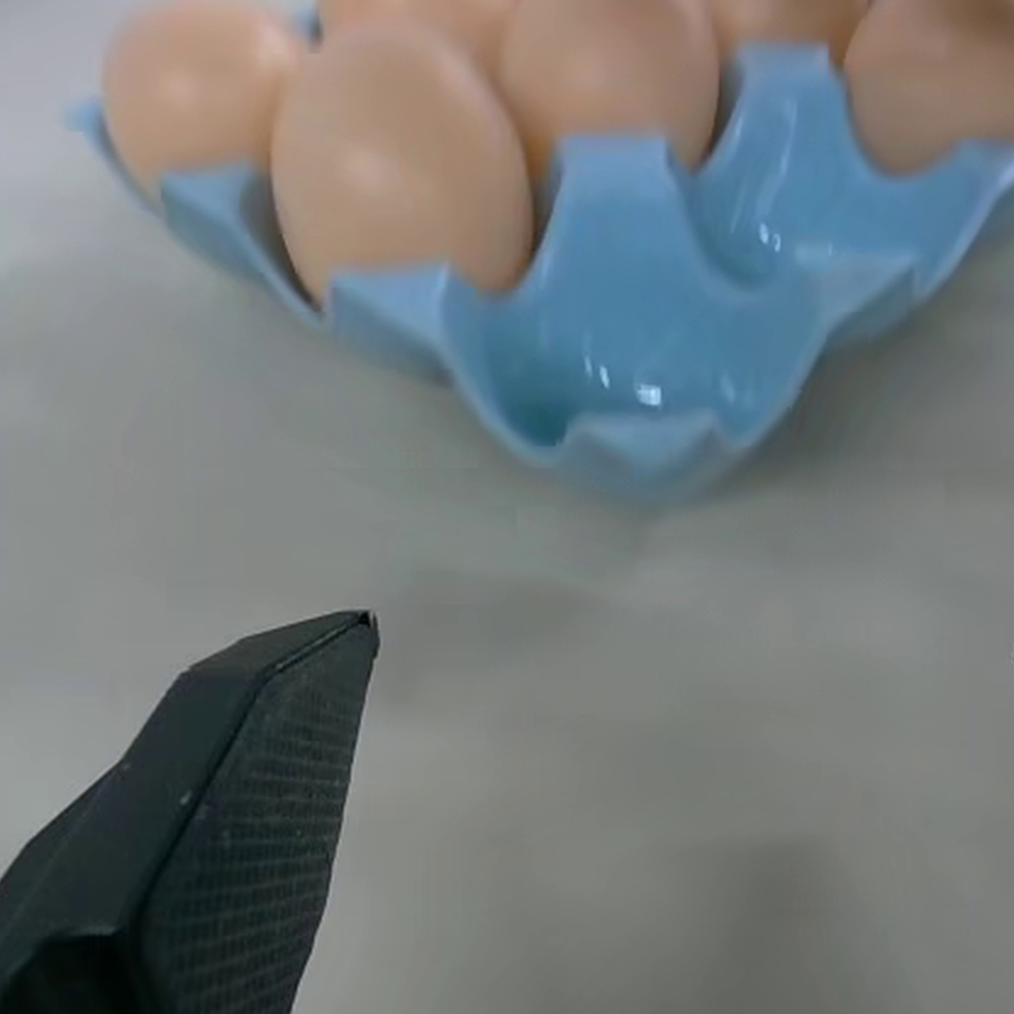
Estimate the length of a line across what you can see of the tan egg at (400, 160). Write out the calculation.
Physical span: about 3.9 cm
Edge pixels: (271, 168), (521, 154)
Span in the image = sqrt((521 - 271)^2 + (168 - 154)^2) = 250 px
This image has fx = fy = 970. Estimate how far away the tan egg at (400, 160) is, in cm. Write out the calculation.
Distance from the camera = focal length * physical span / span in the image = 970 * 3.9 / 250 = 15.1 cm
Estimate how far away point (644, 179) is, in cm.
14.7
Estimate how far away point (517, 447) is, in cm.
13.6
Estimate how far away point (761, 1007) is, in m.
0.100
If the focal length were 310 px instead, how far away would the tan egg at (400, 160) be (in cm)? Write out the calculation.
Distance from the camera = focal length * physical span / span in the image = 310 * 3.9 / 250 = 4.8 cm
